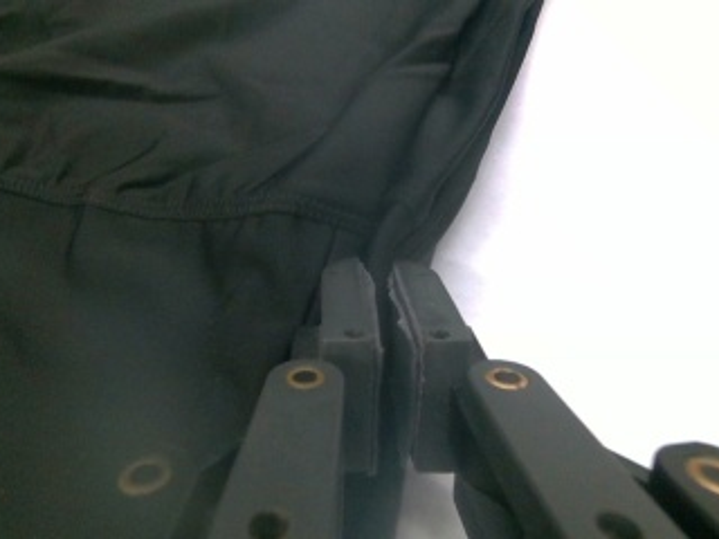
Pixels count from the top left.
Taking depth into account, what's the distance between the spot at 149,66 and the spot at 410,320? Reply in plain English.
Around 14.9 cm.

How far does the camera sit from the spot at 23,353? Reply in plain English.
It's about 14.2 cm away.

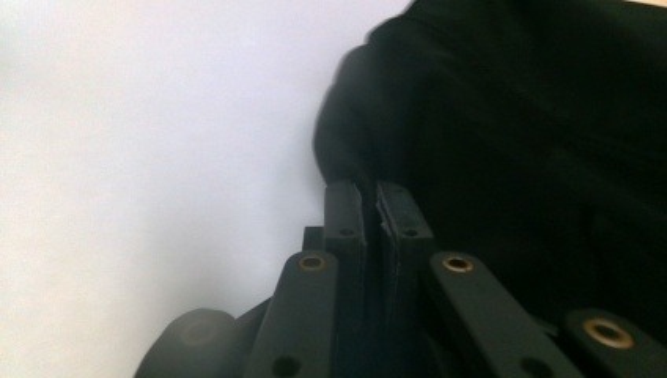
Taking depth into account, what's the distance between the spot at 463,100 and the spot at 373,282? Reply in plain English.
Around 10.9 cm.

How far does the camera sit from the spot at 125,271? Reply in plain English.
It's about 11.1 cm away.

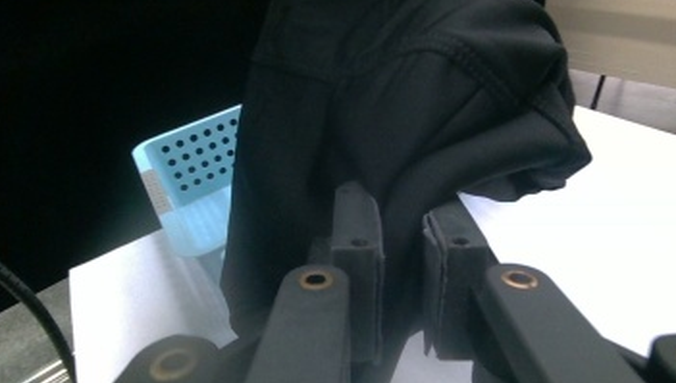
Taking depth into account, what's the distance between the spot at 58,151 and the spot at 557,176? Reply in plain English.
Around 115.6 cm.

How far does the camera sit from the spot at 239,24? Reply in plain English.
It's about 102.1 cm away.

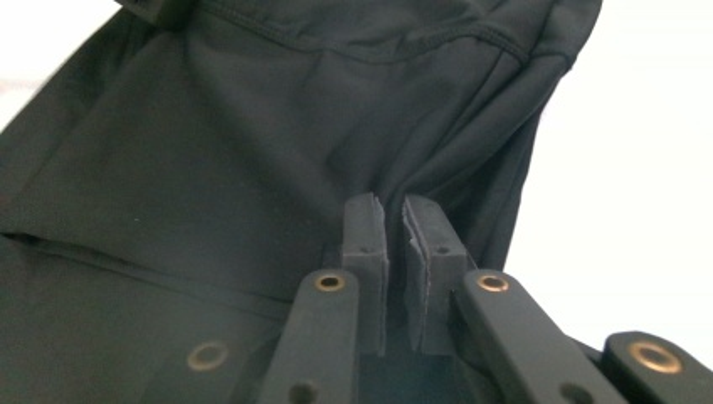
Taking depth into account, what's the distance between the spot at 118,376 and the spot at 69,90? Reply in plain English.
Around 14.4 cm.

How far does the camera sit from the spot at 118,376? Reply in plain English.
It's about 12.3 cm away.

